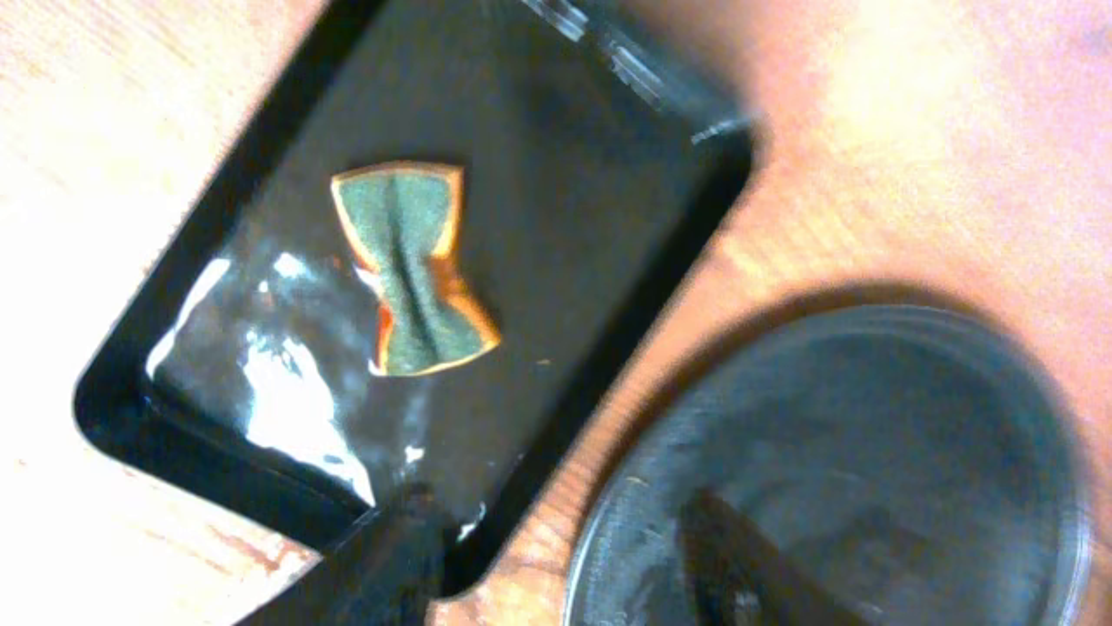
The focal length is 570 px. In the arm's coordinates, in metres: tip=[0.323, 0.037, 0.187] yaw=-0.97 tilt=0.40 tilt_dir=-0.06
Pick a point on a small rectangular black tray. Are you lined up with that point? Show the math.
Small rectangular black tray: at (574, 193)
Going straight down, the gripper lands at: (465, 338)
Offset right in the image ~ 0.057 m
Offset up in the image ~ 0.066 m
Image right, in the arm's axes = (cos(yaw), sin(yaw)) = (cos(-0.97), sin(-0.97)) = (0.565, -0.825)
Image up, in the arm's axes = (-sin(yaw), cos(yaw)) = (0.825, 0.565)
Move = offset right * image right + offset up * image up = 0.057 * (0.565, -0.825) + 0.066 * (0.825, 0.565) = (0.087, -0.010) m
New position = tip + move = (0.323, 0.037) + (0.087, -0.010) = (0.410, 0.027) m
Distance to move = sqrt(0.087**2 + (-0.010)**2) = 0.088 m
Lined up (within 0.02 m)? 0.088 >= 0.02, so no
